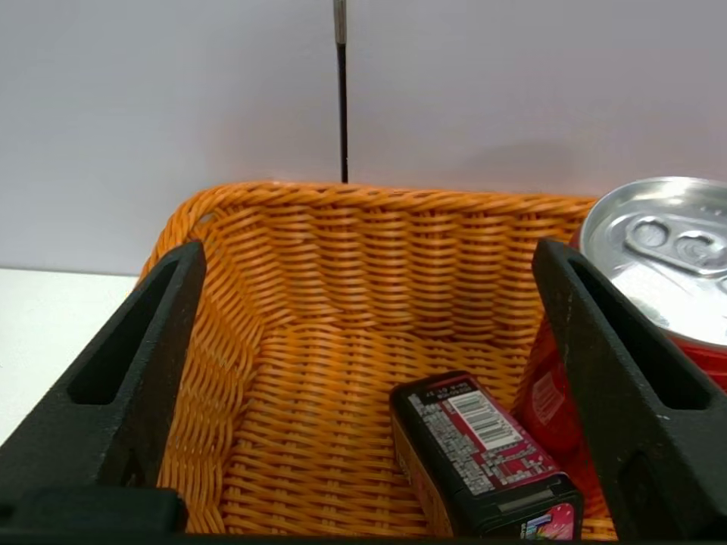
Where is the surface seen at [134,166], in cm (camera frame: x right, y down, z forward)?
(-12.2, -5.7, 25.4)

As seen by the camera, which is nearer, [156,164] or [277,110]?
[277,110]

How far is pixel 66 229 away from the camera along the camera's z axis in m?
0.297

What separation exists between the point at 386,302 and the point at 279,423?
8.8cm

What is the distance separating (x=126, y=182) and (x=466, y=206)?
0.599 feet

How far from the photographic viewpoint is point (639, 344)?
0.330ft

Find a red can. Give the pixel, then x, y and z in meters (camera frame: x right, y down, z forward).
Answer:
(692,279), at (0.077, 0.002, 0.121)

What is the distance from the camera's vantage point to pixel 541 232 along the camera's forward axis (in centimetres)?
24.7

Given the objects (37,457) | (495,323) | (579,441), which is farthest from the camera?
(495,323)

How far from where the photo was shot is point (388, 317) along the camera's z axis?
0.924 feet

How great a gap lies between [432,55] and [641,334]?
5.64 inches

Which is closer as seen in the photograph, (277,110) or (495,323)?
(277,110)

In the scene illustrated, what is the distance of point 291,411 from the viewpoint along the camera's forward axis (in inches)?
9.89

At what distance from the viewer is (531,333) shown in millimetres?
277

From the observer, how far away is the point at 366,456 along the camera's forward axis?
236 mm

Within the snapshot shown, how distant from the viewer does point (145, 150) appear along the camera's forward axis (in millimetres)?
246

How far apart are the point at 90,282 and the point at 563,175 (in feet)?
0.983

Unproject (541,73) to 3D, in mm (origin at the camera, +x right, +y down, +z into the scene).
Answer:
(71, -80, 205)
